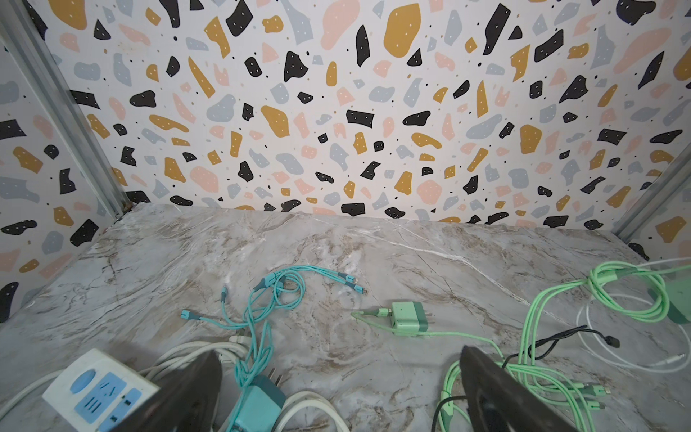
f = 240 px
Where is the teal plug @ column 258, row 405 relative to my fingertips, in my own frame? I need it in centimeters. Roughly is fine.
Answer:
Left 8cm, down 18cm and forward 8cm
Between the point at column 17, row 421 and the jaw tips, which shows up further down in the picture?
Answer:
The point at column 17, row 421
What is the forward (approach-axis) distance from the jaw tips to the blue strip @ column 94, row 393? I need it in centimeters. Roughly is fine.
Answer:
8cm
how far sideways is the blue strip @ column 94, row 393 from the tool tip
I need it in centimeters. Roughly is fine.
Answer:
Left 24cm
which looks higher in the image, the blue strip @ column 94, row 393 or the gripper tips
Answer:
The gripper tips
